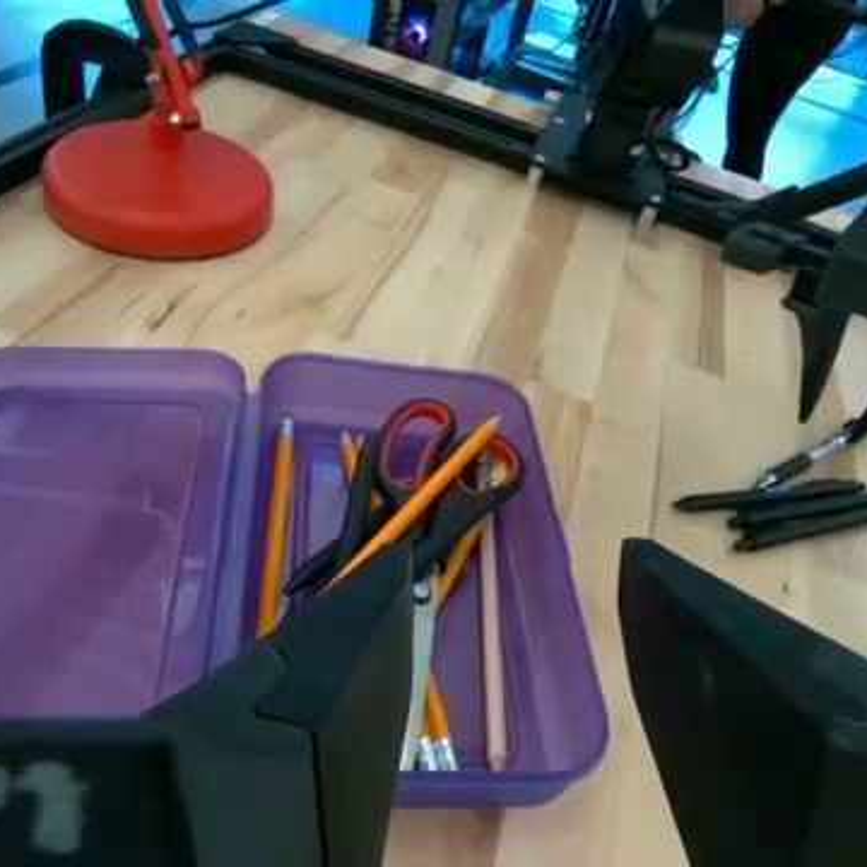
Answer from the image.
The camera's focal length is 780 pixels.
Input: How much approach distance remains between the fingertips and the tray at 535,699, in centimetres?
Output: about 17.0 cm
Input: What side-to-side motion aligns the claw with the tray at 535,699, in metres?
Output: 0.023 m right
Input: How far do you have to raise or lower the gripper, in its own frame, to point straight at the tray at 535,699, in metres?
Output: 0.155 m down
